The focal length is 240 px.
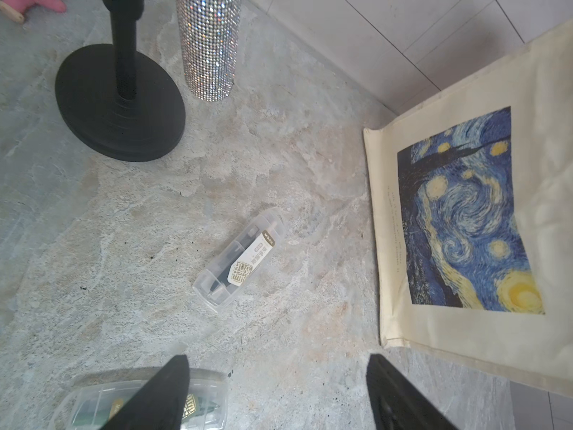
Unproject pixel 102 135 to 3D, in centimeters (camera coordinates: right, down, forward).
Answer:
(-17.3, -6.9, 22.4)

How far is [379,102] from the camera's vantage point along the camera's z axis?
511 millimetres

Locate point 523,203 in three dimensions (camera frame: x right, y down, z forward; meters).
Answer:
(0.237, -0.010, 0.248)

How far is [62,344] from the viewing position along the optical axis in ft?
0.609

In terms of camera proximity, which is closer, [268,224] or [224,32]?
[224,32]

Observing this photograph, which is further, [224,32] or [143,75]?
[143,75]

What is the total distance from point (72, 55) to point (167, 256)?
19.6 cm

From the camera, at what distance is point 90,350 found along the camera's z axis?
193mm

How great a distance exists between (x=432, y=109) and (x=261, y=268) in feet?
1.076

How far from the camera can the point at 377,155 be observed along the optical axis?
434 mm

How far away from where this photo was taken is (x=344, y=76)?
462mm

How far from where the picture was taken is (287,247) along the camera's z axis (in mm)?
317

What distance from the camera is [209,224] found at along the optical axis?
27.0cm

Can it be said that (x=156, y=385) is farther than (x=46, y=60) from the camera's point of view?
No

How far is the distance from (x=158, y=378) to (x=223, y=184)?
0.764ft

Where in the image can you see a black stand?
(119, 104)

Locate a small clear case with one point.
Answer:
[239,259]

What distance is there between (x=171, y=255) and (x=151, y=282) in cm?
2.9

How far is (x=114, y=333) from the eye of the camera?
204 millimetres
